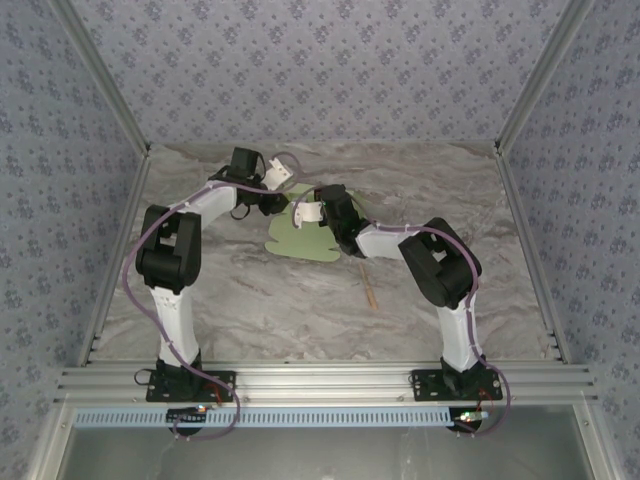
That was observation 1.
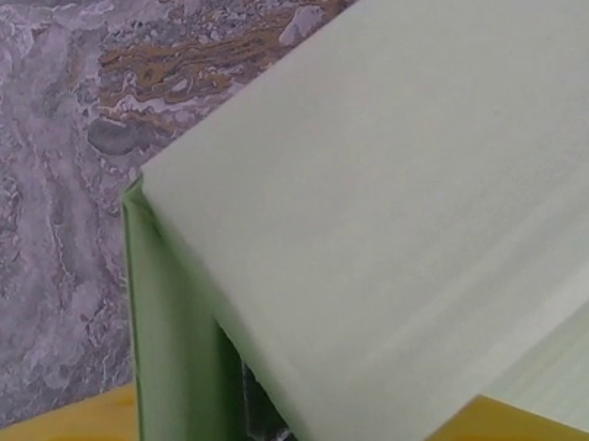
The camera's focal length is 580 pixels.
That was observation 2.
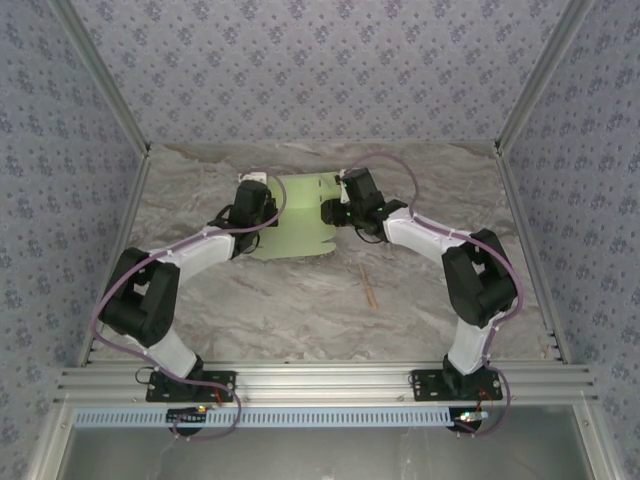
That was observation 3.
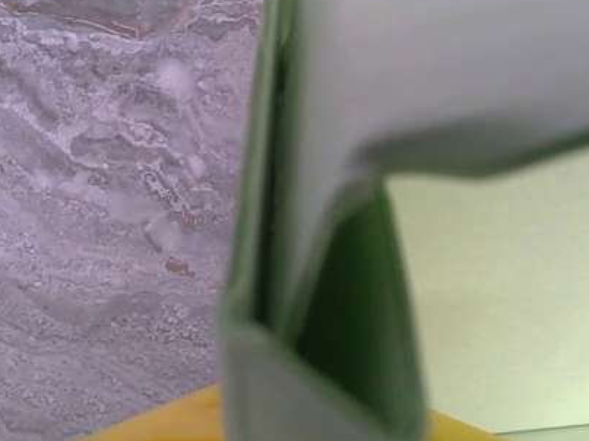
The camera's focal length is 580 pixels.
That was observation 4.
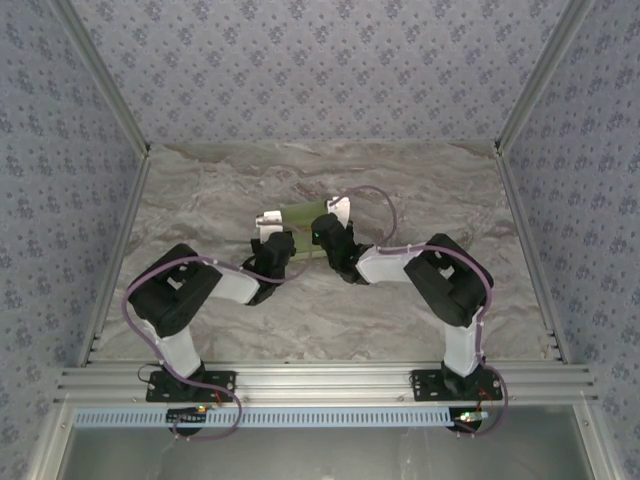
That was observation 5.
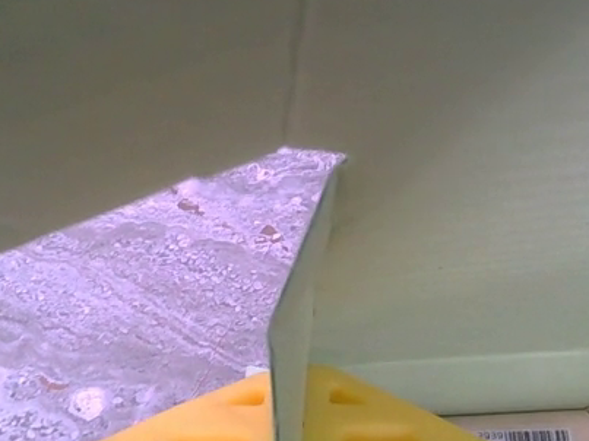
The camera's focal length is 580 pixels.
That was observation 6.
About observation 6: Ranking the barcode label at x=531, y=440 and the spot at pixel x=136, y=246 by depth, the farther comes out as the spot at pixel x=136, y=246.
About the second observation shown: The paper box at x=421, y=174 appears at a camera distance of 5.8 centimetres.
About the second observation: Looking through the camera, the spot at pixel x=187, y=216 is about 6.0 centimetres away.
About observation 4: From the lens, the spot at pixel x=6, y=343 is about 20.3 centimetres away.
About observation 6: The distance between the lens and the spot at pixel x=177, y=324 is 19.0 centimetres.
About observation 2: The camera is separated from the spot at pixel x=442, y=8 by 6.3 centimetres.
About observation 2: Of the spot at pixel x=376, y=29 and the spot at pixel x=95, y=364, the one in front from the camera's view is the spot at pixel x=376, y=29.
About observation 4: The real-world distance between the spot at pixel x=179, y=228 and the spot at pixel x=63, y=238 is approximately 4.5 centimetres.
